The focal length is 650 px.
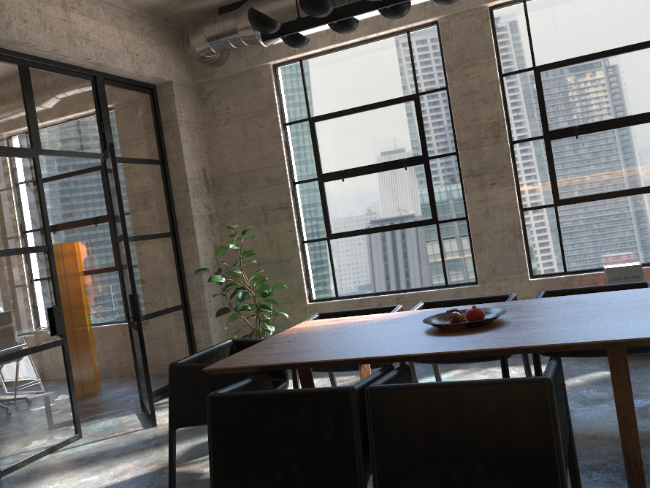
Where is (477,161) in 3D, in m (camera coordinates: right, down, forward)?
(1.42, -0.76, 6.00)

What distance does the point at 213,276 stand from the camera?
20.8ft

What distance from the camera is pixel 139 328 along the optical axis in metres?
5.23

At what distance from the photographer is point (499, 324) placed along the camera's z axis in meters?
3.25

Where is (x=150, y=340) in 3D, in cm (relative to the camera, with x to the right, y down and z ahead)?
(-167, 91, 620)

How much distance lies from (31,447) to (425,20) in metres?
4.90

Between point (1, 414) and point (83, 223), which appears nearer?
point (1, 414)

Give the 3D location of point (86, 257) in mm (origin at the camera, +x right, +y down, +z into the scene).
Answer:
(-2908, 164, 7919)

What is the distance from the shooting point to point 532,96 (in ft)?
19.2

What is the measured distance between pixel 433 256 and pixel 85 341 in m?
3.76

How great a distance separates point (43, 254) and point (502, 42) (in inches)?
172

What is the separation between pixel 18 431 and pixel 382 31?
461 centimetres

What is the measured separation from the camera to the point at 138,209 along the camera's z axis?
20.6 ft

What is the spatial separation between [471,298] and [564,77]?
2.47m

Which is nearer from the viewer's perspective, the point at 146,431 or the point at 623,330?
the point at 623,330

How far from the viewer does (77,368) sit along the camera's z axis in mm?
6888

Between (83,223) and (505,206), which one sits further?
(83,223)

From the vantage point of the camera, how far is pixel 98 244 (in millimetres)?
7836

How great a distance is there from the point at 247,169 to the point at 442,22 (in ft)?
8.13

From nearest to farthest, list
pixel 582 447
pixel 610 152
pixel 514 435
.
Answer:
pixel 514 435 < pixel 582 447 < pixel 610 152

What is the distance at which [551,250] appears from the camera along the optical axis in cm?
588

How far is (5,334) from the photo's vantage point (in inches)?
186

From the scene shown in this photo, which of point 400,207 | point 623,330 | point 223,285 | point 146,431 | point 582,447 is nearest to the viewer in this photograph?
point 623,330
